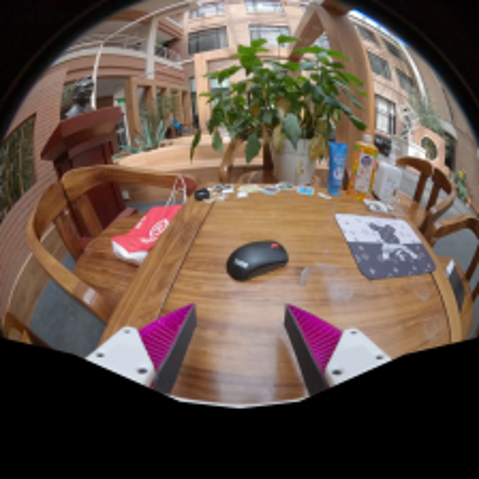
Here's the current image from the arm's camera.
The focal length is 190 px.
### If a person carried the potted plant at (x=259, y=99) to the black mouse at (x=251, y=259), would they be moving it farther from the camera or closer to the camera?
closer

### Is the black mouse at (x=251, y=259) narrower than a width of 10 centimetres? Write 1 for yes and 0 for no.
1

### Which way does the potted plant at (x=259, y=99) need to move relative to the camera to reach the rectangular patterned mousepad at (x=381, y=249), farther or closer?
closer

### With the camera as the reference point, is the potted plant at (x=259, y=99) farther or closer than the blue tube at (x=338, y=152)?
farther

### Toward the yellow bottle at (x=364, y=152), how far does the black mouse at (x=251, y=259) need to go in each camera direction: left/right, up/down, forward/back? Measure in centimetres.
right 33.8 / up 27.5 / forward 12.4

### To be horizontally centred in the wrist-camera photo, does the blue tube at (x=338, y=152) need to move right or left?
left

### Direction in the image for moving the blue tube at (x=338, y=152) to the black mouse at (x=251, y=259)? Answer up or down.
down

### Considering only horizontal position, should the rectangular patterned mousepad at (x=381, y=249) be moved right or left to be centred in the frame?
left

